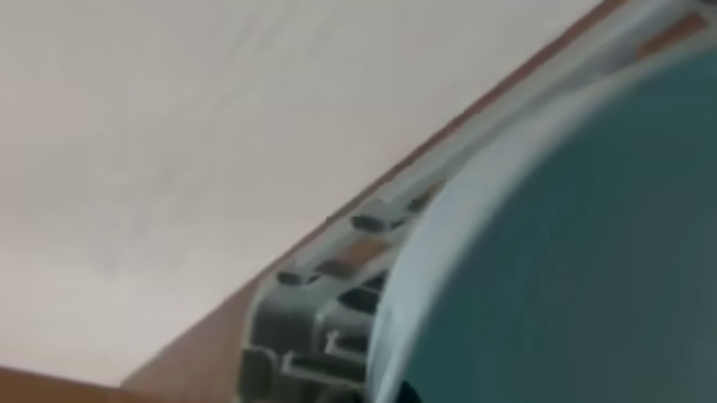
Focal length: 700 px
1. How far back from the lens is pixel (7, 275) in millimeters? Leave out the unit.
843
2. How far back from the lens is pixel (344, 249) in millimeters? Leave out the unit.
364
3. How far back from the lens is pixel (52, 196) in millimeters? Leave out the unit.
640
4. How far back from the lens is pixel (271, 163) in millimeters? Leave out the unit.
557
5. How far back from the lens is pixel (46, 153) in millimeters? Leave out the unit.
571
